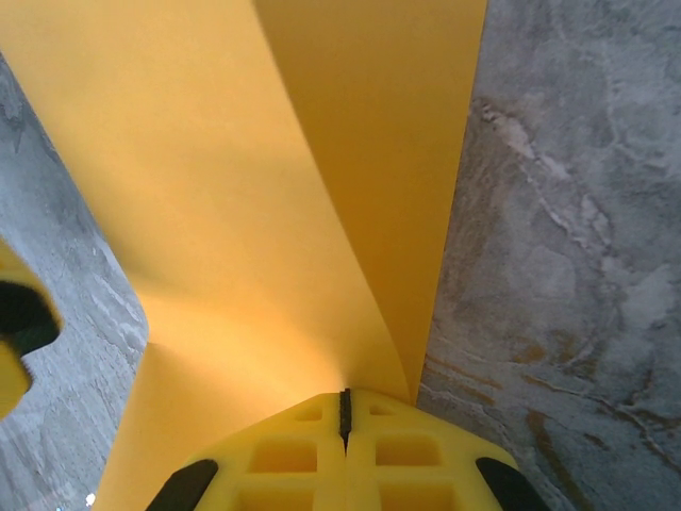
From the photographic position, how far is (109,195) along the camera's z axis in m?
0.137

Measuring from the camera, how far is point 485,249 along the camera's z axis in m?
0.074

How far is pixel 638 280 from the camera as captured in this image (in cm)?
6.1

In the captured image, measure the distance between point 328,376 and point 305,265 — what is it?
27mm

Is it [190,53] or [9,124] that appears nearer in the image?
[190,53]

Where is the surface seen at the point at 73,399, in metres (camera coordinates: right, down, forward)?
(-0.122, 0.066, 0.188)

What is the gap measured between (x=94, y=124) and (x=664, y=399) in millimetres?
158

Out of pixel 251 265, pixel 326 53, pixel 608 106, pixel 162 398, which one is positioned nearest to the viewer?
pixel 608 106

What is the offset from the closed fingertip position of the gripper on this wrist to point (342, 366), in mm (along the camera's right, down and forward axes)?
(-1, -10, 1)

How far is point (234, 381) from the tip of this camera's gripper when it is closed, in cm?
3.9

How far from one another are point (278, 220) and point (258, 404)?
0.170 ft

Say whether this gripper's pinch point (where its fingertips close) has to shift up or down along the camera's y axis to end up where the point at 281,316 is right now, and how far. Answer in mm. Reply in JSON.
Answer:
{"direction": "up", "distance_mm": 21}

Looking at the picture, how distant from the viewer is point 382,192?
0.082m

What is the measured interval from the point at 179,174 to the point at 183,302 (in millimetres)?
38

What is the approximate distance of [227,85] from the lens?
95 mm

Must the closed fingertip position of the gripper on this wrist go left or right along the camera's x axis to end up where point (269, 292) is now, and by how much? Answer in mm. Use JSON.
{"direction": "left", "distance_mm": 19}

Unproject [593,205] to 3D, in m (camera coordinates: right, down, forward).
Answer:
(0.039, -0.008, 0.063)

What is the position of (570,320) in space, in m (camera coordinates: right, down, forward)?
(0.037, 0.011, 0.067)

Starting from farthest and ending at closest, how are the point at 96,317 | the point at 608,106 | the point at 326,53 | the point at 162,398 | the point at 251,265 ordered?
the point at 96,317
the point at 162,398
the point at 251,265
the point at 326,53
the point at 608,106

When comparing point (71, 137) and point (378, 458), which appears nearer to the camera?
point (378, 458)

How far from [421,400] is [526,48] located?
0.221 ft

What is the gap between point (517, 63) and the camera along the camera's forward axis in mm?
66

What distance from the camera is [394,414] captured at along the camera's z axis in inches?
3.06

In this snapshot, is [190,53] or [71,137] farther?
[71,137]

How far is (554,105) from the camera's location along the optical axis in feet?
0.211

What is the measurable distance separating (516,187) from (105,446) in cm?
19.3

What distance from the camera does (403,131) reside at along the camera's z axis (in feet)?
0.254
